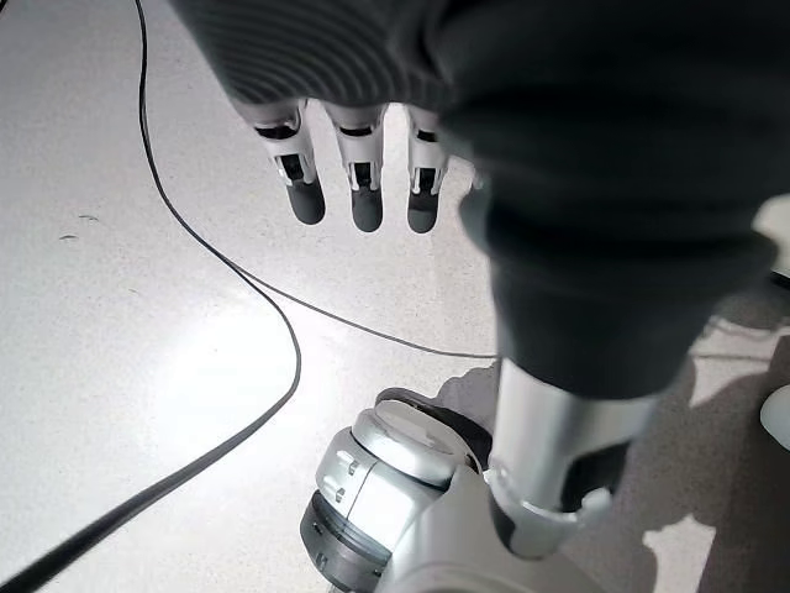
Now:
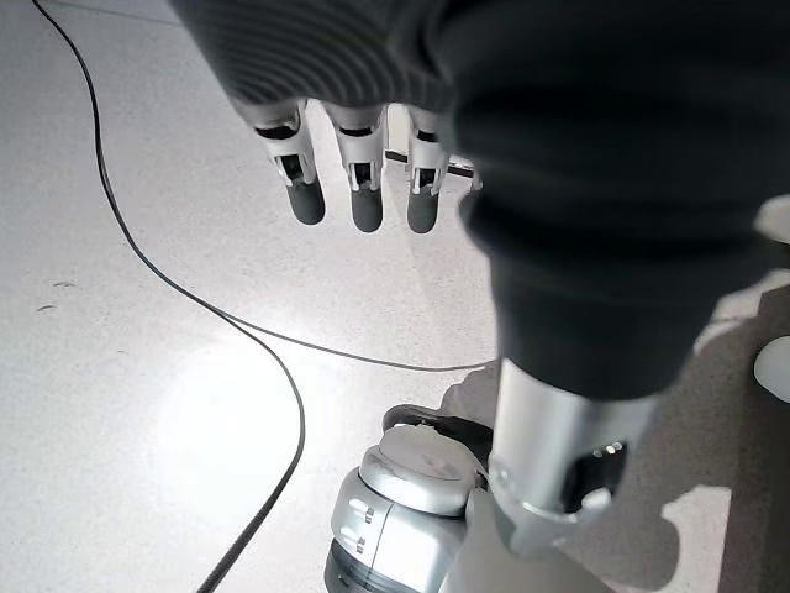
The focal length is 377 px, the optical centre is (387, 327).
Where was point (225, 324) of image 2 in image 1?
[237, 279]
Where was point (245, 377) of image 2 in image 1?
[247, 335]
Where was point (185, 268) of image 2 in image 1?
[207, 220]
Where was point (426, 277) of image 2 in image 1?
[442, 266]
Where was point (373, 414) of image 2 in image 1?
[366, 392]
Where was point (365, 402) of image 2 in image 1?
[361, 379]
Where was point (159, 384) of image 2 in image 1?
[164, 329]
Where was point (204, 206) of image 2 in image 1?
[235, 162]
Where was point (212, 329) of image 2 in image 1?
[224, 283]
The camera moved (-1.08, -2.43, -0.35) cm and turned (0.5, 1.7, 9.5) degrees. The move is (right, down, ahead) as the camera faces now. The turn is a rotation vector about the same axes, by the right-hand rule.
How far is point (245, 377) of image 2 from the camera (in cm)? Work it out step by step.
Match in image 1: (247, 335)
Lens distortion: small
Corrected for the turn = (247, 335) rotated by (-0.5, -1.7, -9.5) degrees = (238, 363)
Disparity in y = 363 − 377 = -14 px
Pixels from centre = 363 − 327 = 36 px
Depth = (focal length × move down − pixels from centre × move ahead) ÷ disparity = (377 × (-2.43) − 36 × (-0.35)) ÷ (-14) = (-916.11 − (-12.6)) ÷ (-14) = -903.51 ÷ (-14) = 64.5 cm
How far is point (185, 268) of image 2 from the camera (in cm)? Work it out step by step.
Match in image 1: (207, 220)
Lens distortion: small
Corrected for the turn = (207, 220) rotated by (-0.5, -1.7, -9.5) degrees = (178, 254)
Disparity in y = 254 − 268 = -14 px
Pixels from centre = 254 − 327 = -73 px
Depth = (focal length × move down − pixels from centre × move ahead) ÷ disparity = (377 × (-2.43) − (-73) × (-0.35)) ÷ (-14) = (-916.11 − 25.55) ÷ (-14) = -941.66 ÷ (-14) = 67.3 cm
